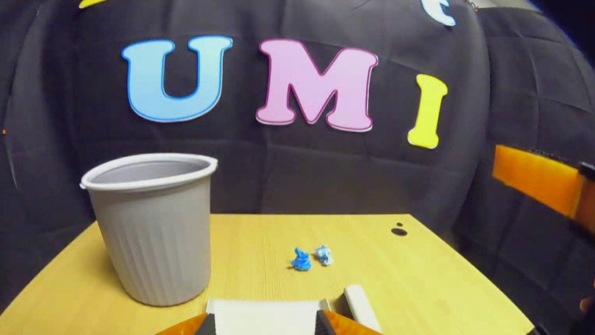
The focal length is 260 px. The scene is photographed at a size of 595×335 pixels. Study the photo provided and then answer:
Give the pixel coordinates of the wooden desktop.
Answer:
(434, 293)

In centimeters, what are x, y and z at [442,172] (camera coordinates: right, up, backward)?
(45.2, 0.2, -69.3)

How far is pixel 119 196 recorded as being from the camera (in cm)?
20.7

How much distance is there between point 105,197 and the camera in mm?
204

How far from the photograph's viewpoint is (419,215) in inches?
28.01

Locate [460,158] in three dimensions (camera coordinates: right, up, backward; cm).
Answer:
(52.5, 5.8, -68.9)

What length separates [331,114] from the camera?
58.1 centimetres

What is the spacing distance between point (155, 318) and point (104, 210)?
184 millimetres

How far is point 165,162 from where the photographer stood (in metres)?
0.352

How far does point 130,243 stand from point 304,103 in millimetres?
475

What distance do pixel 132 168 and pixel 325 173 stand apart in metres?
0.434

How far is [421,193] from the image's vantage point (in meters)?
0.696

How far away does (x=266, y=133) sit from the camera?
56.7 cm

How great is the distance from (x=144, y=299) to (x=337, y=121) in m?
0.557

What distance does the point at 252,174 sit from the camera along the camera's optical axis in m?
0.580
